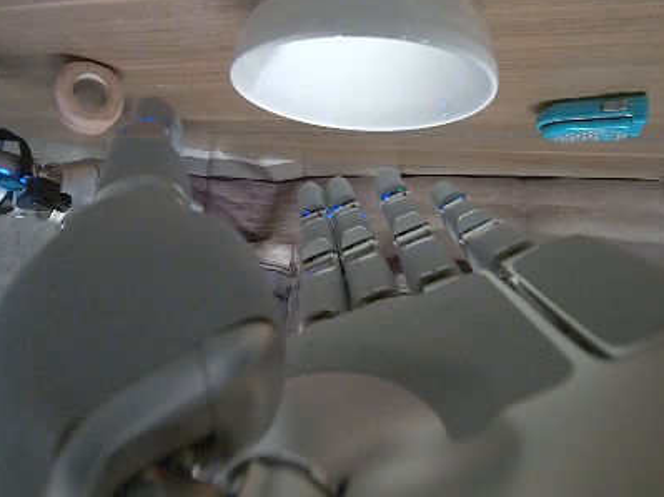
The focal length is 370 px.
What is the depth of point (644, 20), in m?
0.224
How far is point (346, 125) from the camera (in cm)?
26.3
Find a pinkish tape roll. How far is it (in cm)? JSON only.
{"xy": [89, 90], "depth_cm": 38.4}
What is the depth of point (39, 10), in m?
0.279
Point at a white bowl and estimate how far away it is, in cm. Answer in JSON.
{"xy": [363, 32], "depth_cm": 13.7}
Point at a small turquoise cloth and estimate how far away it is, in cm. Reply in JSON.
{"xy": [594, 117], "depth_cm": 34.0}
